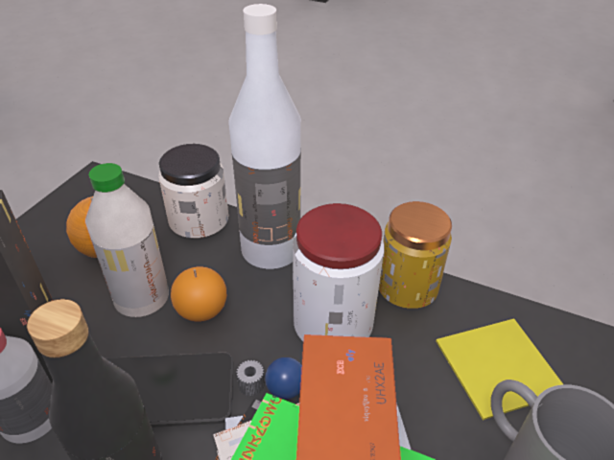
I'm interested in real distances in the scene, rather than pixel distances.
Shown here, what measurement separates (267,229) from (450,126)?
1.835 metres

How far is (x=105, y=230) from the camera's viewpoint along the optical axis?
21.04 inches

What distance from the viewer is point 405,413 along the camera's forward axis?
1.752ft

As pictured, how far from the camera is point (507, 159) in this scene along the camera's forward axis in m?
2.117

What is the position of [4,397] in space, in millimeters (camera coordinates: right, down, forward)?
(-253, 140, 460)

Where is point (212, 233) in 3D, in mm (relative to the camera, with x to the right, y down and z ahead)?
(-122, 4, 712)

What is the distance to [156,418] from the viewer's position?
51.9cm

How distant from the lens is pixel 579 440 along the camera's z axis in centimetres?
47.2

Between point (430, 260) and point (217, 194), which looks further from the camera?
point (217, 194)

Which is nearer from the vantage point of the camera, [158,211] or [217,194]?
[217,194]

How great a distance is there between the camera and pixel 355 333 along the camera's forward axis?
0.562m

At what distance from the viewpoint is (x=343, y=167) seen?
207.0 centimetres

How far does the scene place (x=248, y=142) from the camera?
1.827 ft

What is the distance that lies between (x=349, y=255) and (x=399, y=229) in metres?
0.100

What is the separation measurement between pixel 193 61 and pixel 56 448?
2.466m

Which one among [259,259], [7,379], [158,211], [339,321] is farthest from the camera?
[158,211]

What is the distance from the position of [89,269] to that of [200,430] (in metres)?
0.266
